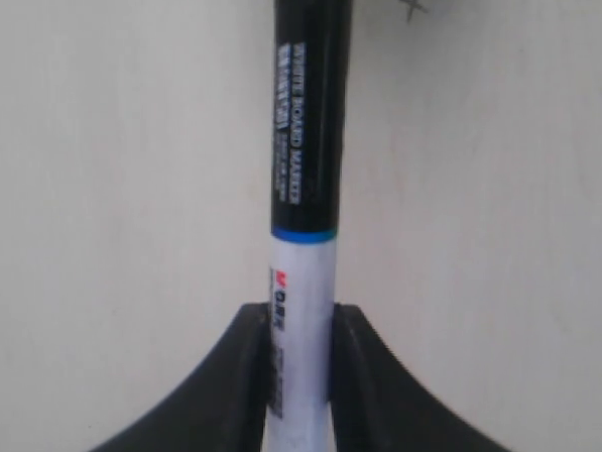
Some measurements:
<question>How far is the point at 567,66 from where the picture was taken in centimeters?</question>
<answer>14.0 centimetres</answer>
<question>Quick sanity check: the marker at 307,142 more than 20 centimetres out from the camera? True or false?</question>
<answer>false</answer>
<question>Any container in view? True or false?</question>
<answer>false</answer>
